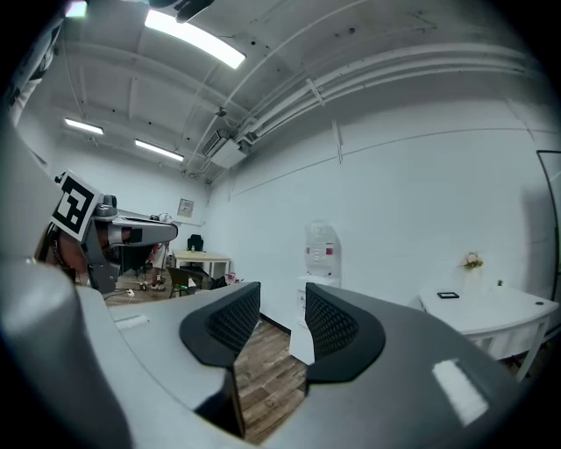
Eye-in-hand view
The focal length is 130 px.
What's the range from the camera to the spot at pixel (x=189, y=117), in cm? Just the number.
201.6
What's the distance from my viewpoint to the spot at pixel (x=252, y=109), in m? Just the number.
1.806
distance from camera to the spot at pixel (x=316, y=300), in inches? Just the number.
3.5
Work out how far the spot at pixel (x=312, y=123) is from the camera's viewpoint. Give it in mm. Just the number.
1756
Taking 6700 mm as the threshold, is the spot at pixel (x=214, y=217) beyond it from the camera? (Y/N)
N
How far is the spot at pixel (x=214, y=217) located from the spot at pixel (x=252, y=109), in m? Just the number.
2.888
